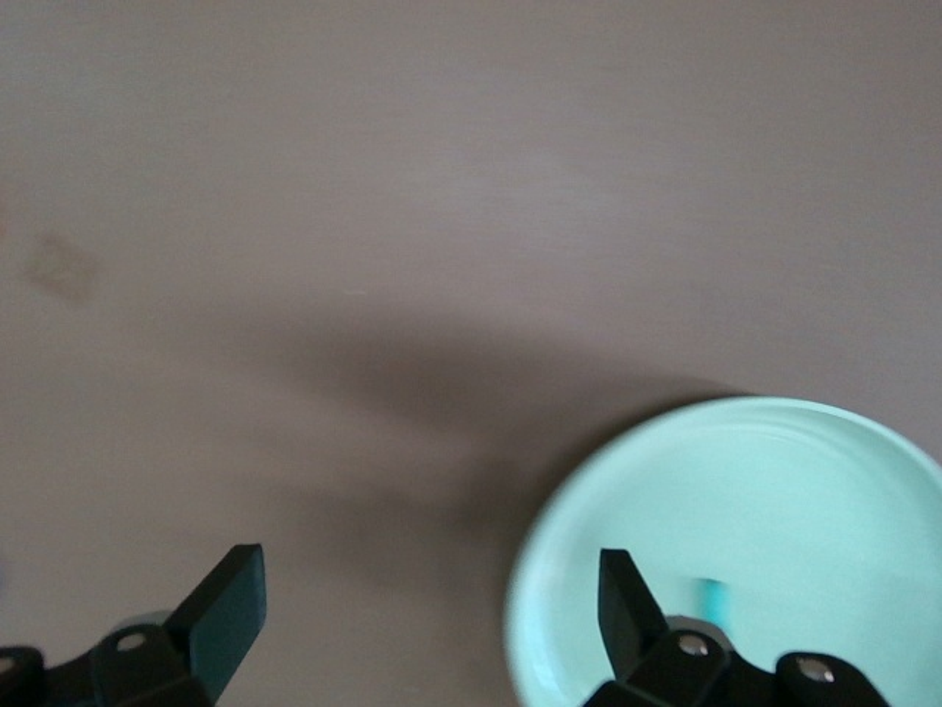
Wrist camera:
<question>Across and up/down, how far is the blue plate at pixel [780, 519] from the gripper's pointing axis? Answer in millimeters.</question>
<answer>Go 147 mm to the right and 23 mm down.</answer>
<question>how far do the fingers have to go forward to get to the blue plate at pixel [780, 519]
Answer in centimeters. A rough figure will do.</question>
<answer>Roughly 8 cm.</answer>
